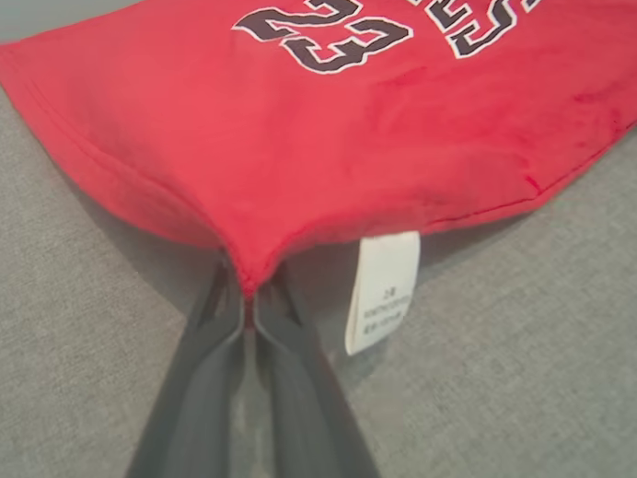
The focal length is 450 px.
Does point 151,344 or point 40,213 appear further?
point 40,213

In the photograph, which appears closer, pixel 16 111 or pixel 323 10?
pixel 16 111

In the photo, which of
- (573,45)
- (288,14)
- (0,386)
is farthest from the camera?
(288,14)

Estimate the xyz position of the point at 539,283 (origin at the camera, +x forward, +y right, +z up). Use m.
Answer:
(0.188, 0.084, -0.016)

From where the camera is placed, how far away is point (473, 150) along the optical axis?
0.600ft

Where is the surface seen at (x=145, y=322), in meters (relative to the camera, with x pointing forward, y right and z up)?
(0.172, -0.066, -0.033)

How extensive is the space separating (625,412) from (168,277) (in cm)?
16.8

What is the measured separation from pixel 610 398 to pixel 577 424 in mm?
16

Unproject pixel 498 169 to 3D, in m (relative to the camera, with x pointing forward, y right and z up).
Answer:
(0.185, 0.069, 0.027)

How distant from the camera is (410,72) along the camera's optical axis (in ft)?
0.745

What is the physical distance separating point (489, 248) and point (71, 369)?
0.550 ft

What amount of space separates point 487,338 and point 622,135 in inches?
4.90

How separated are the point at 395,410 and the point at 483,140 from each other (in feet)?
0.373

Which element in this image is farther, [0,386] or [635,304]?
[635,304]

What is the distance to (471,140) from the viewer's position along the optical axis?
0.647 ft

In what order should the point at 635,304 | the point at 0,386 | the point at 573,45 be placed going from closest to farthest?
the point at 0,386
the point at 635,304
the point at 573,45

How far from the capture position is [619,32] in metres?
0.227

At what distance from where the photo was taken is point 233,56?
0.232 meters

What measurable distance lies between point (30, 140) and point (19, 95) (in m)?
0.038

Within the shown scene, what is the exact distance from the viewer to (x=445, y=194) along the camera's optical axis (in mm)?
165

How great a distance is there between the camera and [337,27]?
25.9cm

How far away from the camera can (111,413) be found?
15.5 cm

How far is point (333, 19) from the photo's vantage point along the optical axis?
0.266 meters
